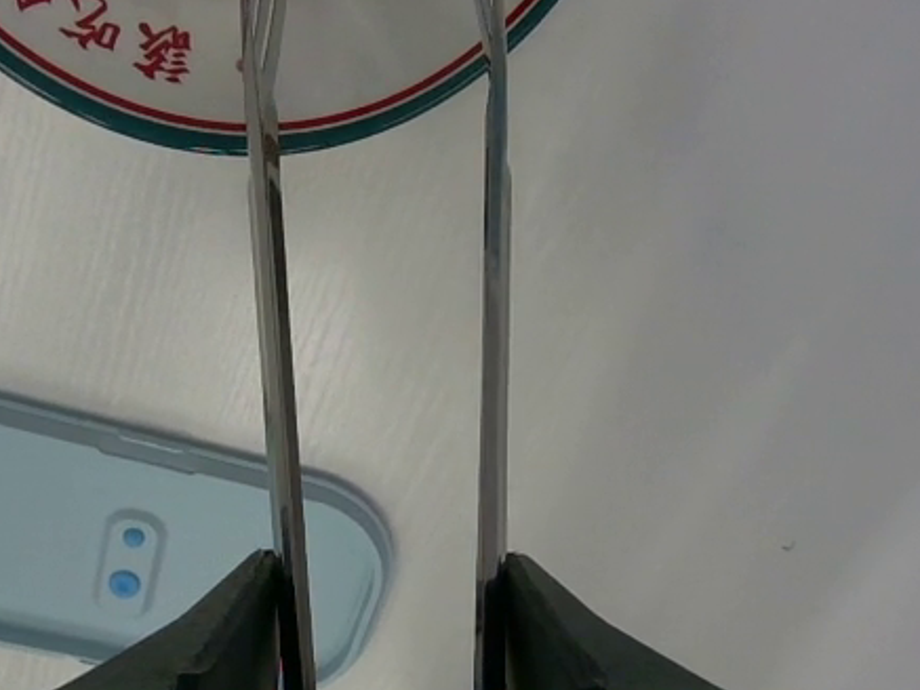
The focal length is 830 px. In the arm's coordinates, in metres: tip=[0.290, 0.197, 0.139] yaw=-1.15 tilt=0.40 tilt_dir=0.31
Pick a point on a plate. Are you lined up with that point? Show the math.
Plate: at (140, 57)
Going straight down, the gripper lands at: (374, 338)
Offset right in the picture ≈ -0.059 m
Offset up in the picture ≈ 0.083 m
Picture right, in the arm's axes = (cos(yaw), sin(yaw)) = (cos(-1.15), sin(-1.15)) = (0.408, -0.913)
Picture up, in the arm's axes = (-sin(yaw), cos(yaw)) = (0.913, 0.408)
Move = offset right × picture right + offset up × picture up = -0.059 × (0.408, -0.913) + 0.083 × (0.913, 0.408) = (0.052, 0.088) m
Goal = tip + move = (0.290, 0.197) + (0.052, 0.088) = (0.342, 0.285) m
Distance to move = √(0.052² + 0.088²) = 0.102 m
Lined up (within 0.02 m)? 0.102 ≥ 0.02, so no
